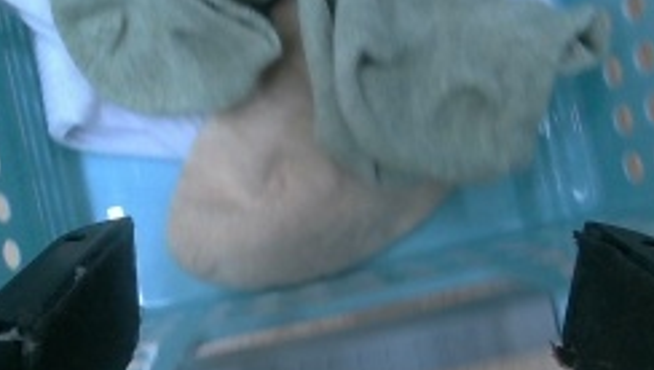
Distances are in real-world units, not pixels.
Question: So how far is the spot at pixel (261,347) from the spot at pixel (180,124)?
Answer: Approximately 8.9 centimeters.

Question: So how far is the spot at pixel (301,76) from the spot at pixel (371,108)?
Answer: Approximately 3.6 centimeters.

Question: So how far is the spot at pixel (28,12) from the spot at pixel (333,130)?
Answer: Approximately 10.6 centimeters.

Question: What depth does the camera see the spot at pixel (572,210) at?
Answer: Maybe 20.3 centimeters.

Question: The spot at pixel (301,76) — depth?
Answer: Roughly 17.4 centimeters.

